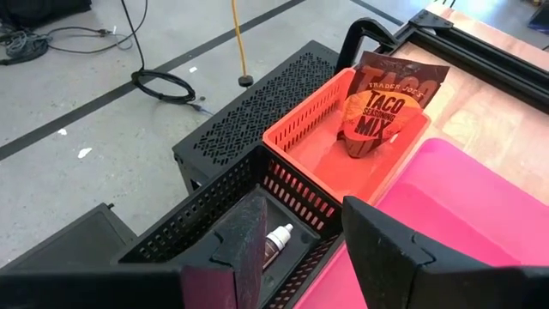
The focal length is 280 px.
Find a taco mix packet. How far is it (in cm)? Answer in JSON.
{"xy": [395, 84], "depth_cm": 24.8}
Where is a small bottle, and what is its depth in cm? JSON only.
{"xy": [279, 236], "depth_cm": 24.7}
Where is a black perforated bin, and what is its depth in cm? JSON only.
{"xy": [260, 175], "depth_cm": 27.6}
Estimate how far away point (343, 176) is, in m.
0.306
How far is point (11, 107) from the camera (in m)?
1.318
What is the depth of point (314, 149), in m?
0.320
